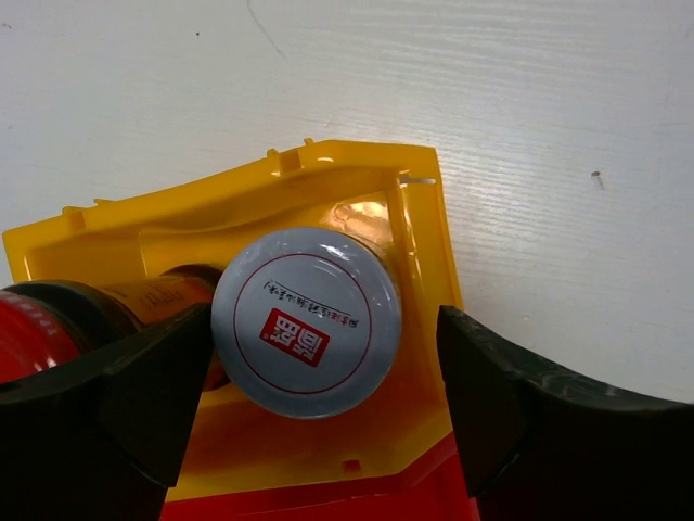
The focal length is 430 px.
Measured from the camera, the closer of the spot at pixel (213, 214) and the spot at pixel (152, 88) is the spot at pixel (213, 214).
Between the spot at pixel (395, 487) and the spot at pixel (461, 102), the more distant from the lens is the spot at pixel (461, 102).
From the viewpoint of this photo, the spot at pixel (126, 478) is 9.1cm away.
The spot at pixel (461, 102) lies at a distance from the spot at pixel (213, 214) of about 13.4cm.
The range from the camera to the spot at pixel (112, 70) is 23.5cm.
